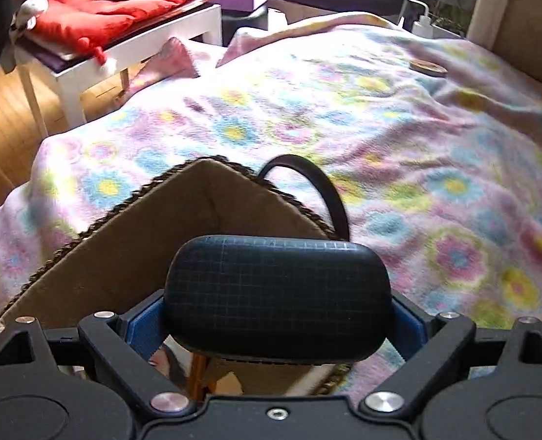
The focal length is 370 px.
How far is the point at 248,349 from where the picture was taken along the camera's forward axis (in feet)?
0.37

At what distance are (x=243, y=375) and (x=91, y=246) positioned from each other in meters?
0.15

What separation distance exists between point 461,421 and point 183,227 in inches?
10.43

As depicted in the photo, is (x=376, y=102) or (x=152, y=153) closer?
(x=152, y=153)

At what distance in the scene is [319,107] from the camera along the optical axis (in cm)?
53.7

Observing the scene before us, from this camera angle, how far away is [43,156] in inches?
15.92

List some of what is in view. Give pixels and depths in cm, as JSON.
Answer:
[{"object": "flowered blanket", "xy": [446, 146], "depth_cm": 44.9}, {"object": "black hard case", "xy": [278, 291], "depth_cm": 11.8}, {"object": "small round tin", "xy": [427, 68], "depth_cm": 58.5}, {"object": "open brown basket", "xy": [159, 253], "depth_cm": 28.6}]

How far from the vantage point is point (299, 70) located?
1.976 feet

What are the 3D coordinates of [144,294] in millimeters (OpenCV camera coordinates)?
(-106, 63, 292)

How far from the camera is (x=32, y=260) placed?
0.34m

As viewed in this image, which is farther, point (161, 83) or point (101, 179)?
point (161, 83)

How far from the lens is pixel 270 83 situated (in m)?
0.57

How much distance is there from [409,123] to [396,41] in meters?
0.33

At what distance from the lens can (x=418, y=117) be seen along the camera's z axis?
0.48m

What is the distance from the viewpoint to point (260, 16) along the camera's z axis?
1.04 metres

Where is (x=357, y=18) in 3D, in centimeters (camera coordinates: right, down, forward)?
(20.1, -47.3, 75.2)

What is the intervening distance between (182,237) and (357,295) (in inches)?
8.07

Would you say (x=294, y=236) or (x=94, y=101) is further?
(x=94, y=101)
